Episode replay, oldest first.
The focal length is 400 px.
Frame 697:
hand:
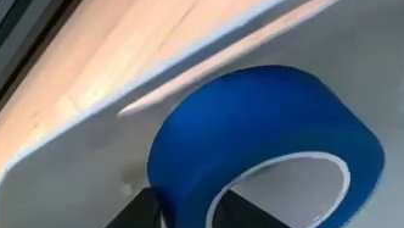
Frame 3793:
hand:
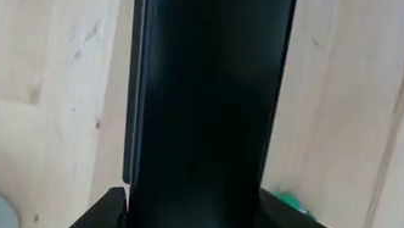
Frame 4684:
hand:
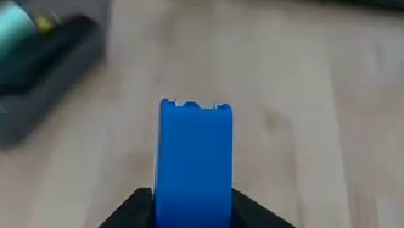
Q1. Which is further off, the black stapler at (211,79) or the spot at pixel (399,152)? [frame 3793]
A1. spot at pixel (399,152)

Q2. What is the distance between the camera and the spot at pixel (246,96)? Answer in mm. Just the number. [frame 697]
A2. 99

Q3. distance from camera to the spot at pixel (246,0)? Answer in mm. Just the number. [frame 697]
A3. 143

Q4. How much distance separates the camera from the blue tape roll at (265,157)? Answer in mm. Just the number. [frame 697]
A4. 95

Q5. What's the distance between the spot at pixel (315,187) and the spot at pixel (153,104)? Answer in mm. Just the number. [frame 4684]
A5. 178

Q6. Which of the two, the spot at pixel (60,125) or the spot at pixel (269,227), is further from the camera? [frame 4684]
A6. spot at pixel (60,125)

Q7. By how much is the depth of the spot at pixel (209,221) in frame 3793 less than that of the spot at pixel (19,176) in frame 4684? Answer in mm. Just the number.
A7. 245

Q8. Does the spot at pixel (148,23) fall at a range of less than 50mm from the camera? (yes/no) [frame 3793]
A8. No

